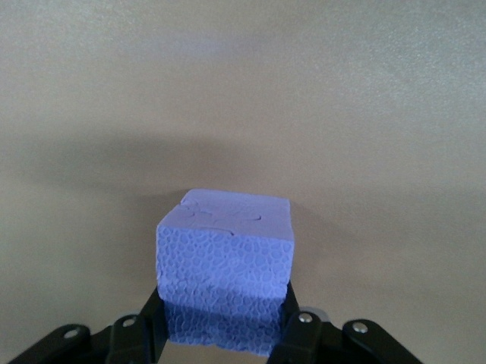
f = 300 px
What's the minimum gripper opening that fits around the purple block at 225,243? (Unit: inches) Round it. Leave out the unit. 2
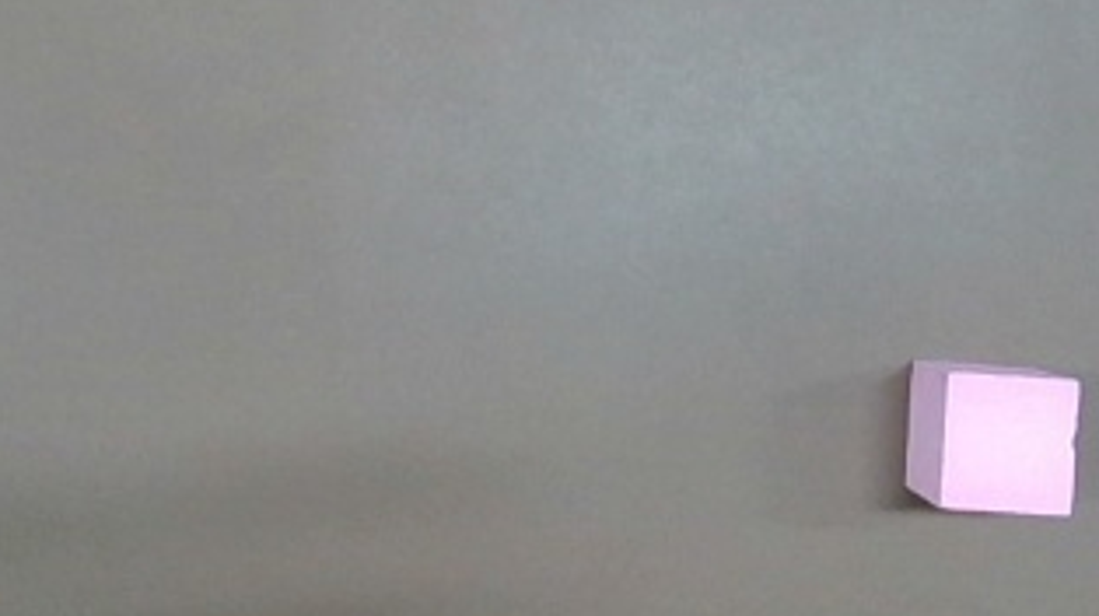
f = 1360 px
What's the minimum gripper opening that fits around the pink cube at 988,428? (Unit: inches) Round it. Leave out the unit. 3
